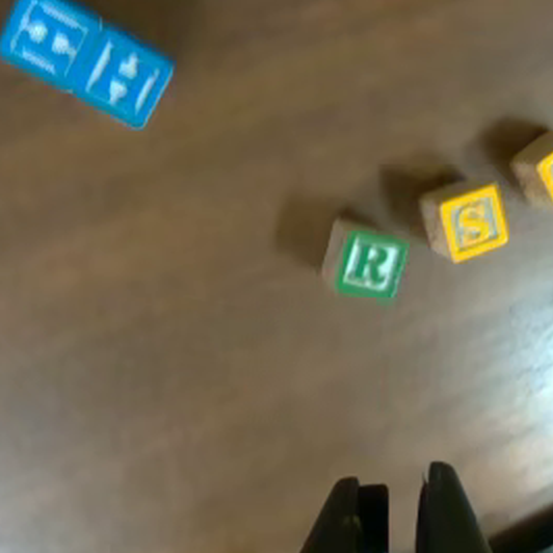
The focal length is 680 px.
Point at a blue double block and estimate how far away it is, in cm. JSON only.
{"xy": [59, 42], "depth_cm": 26.0}
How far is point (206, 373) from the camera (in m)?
0.339
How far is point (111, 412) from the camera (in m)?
0.331
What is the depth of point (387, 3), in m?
0.320
